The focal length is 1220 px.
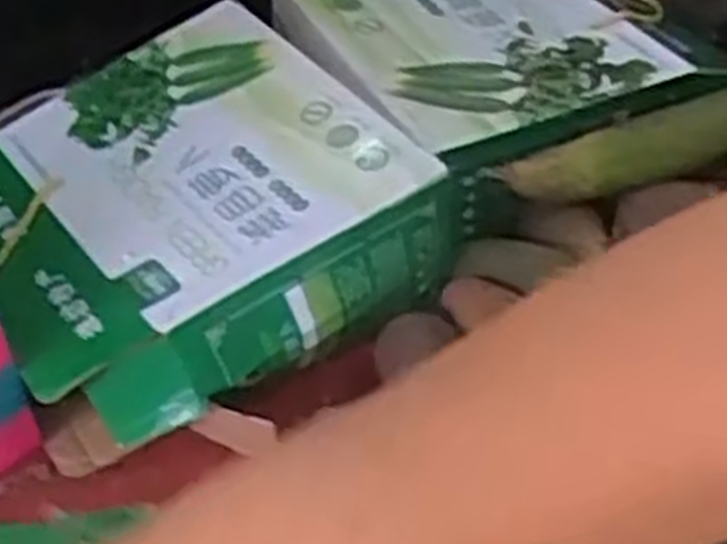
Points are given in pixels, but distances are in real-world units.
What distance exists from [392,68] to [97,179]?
278mm

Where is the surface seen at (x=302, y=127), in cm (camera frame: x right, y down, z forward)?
(-5.2, -12.3, 104.9)

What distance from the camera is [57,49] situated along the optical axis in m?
1.589

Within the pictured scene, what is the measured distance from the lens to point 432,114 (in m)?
1.042

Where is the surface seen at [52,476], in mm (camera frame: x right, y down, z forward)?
(-234, 155, 936)

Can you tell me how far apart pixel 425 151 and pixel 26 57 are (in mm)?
794

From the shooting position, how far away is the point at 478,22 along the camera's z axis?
1.196m

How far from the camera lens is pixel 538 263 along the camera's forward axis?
100.8 centimetres

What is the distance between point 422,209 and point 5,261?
1.129ft

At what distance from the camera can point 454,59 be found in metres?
1.126

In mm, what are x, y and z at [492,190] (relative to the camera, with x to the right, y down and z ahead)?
(109, -69, 1031)

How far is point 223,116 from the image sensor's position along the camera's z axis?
3.545 ft

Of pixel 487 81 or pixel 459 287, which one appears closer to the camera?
pixel 459 287

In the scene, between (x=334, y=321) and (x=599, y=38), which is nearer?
(x=334, y=321)

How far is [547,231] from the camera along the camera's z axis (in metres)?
1.041

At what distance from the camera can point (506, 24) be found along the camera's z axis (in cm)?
118.2

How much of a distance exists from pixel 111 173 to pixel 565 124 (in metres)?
0.395

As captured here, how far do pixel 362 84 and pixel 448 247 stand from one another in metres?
0.180

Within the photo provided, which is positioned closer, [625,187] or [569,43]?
[625,187]

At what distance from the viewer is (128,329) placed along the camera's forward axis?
2.954 feet

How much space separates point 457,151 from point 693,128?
0.201 metres
